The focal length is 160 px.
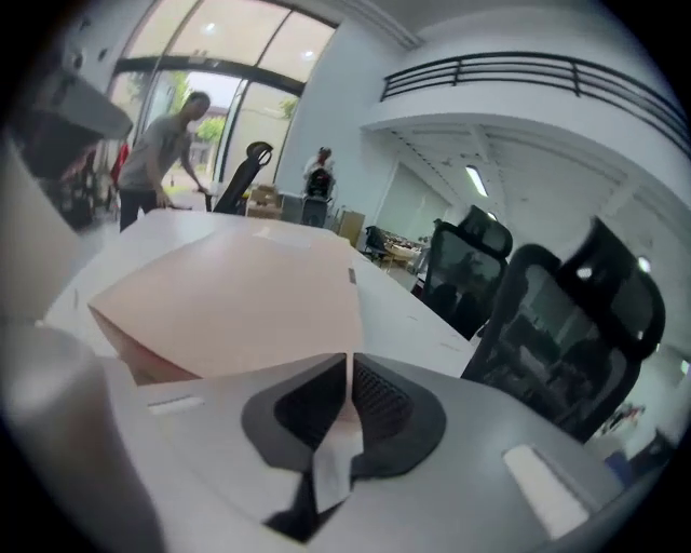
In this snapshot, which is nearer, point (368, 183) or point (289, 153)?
point (289, 153)

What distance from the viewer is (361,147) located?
260.5 cm

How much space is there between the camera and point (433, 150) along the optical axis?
8.465 ft

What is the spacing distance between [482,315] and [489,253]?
1.130ft

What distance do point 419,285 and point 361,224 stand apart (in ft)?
7.211

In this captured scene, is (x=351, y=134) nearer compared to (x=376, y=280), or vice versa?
(x=376, y=280)

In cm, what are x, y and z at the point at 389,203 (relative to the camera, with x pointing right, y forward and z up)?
(98.6, 360.1, 167.3)

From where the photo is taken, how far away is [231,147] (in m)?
1.882

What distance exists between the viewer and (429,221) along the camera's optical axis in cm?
456.8

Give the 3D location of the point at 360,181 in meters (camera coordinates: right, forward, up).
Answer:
(0.250, 2.991, 1.850)

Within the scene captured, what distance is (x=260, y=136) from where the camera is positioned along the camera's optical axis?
2.013 m

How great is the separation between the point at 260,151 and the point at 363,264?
101.0 cm

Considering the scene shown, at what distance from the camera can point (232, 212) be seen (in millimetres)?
934

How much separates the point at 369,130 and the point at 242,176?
290.2cm

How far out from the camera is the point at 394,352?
23.0 centimetres

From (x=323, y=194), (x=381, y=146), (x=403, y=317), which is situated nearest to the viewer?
(x=403, y=317)

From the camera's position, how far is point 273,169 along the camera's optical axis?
241.3 centimetres

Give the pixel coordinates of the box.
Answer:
[238,302]
